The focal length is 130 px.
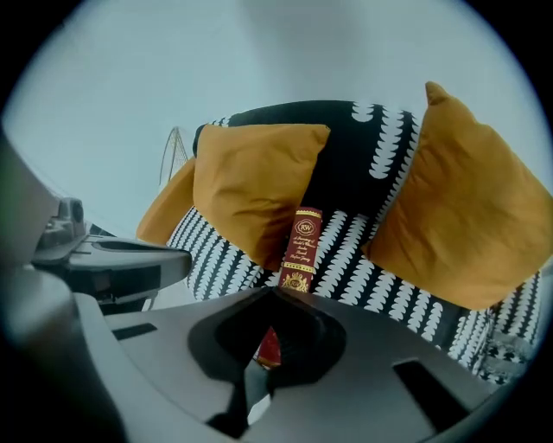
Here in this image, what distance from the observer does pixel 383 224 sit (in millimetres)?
263

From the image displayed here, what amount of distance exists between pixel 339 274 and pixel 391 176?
0.956 feet

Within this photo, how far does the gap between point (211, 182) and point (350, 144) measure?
1.299ft

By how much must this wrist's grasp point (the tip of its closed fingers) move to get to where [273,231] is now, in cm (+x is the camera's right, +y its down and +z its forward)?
(-0.1, -2.9, 22.2)

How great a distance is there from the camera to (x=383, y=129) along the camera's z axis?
7.95 inches

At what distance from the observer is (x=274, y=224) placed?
323mm

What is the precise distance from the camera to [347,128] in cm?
24.6

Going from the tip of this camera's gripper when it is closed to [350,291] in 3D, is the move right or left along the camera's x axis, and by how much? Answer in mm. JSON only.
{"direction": "right", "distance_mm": 202}

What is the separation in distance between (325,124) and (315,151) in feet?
0.32

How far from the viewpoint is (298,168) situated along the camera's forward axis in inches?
10.53

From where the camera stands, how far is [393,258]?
236 millimetres

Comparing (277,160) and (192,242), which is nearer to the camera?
(277,160)

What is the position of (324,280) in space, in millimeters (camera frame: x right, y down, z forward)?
(132, 163, 332)

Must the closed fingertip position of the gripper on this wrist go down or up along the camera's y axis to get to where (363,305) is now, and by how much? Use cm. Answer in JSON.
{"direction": "down", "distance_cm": 16.4}

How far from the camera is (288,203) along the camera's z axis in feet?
1.02

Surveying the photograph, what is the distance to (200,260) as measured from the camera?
45.3cm

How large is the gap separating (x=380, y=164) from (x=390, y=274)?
284 mm

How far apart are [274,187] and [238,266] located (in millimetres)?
271

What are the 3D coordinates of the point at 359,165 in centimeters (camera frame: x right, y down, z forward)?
(21.1, -14.3, 28.4)

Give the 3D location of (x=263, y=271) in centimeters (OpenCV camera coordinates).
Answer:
(-3.7, 14.4, 36.6)

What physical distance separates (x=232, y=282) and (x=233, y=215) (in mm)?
211

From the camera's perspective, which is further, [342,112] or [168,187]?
[168,187]

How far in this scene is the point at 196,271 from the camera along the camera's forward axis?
0.43 metres

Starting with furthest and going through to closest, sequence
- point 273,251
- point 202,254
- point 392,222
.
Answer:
point 202,254 > point 273,251 > point 392,222

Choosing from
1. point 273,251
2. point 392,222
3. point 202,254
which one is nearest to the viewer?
point 392,222

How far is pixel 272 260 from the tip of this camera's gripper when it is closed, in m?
0.25
